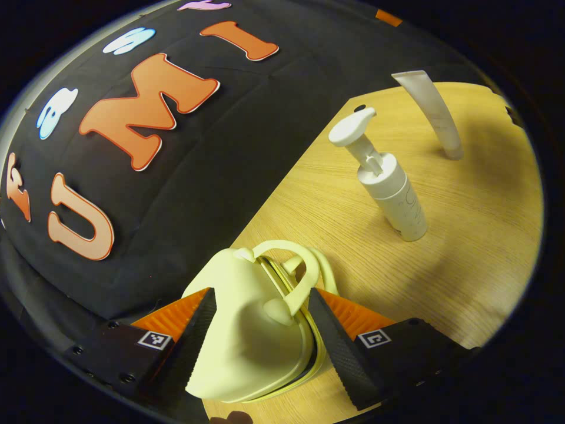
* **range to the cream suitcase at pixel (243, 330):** 144 millimeters
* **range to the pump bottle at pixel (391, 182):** 156 millimeters
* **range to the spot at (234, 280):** 220 millimeters
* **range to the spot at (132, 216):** 424 millimeters
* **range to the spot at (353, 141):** 137 millimeters
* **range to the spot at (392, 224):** 210 millimeters
